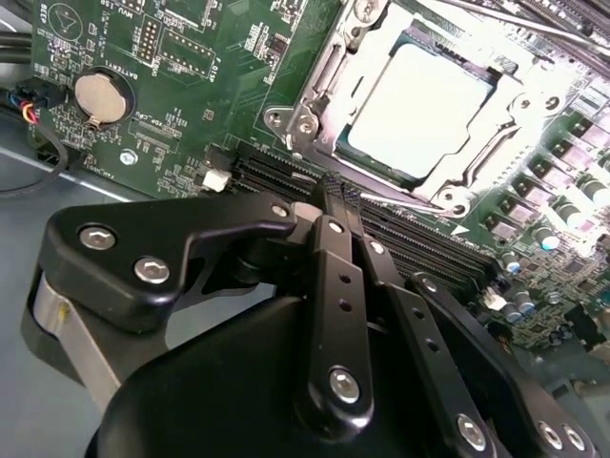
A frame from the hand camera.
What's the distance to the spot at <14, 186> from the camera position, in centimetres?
About 15.3 cm.
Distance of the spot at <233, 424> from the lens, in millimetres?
About 56 mm.
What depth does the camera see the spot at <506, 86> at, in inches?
About 5.4 in.
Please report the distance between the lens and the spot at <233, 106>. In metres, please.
About 0.154 m.
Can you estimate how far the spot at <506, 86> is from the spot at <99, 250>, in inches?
About 5.6 in.
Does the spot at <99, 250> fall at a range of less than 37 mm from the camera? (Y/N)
N.
